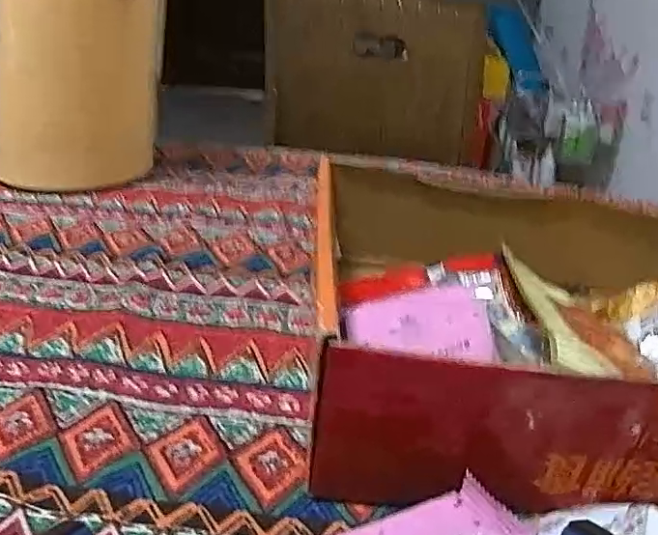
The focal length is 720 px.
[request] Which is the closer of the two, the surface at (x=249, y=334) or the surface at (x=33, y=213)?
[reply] surface at (x=249, y=334)
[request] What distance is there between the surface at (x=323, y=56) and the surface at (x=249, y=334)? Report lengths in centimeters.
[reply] 86.5
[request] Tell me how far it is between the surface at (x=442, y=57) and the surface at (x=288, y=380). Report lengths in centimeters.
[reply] 98.9
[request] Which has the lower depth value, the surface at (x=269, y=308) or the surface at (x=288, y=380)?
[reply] surface at (x=288, y=380)
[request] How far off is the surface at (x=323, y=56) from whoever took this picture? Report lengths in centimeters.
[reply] 114.9
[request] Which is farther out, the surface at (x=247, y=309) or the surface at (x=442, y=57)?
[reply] surface at (x=442, y=57)
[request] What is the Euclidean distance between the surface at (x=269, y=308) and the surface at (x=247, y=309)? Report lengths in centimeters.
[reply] 1.2
